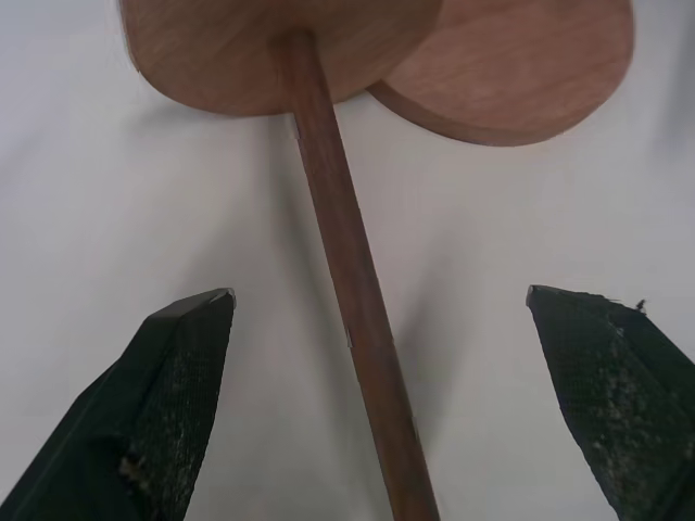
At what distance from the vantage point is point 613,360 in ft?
0.232

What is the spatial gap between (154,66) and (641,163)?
0.184 meters

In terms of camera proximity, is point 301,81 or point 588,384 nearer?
point 588,384

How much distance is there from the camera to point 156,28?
0.104 m

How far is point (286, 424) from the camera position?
0.126 meters

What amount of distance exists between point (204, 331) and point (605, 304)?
7.5 centimetres

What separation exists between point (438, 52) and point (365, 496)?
157 millimetres

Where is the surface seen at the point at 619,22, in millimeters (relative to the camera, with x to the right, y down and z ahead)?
(116, -102, 180)

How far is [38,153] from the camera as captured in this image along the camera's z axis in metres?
0.142

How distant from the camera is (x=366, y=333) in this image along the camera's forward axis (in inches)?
4.16

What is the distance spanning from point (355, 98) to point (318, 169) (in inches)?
2.72

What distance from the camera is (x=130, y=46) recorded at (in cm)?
11.2

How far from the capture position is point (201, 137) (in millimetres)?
150

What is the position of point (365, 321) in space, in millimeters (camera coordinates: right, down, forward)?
(5, 15, 106)

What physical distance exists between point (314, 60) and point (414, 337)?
0.090 m

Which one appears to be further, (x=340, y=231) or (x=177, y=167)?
(x=177, y=167)

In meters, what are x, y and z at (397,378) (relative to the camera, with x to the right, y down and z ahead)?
(0.012, 0.028, 0.104)

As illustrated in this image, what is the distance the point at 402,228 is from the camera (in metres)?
0.152

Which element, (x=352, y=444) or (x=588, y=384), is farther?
(x=352, y=444)

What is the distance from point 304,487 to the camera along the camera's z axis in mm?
122
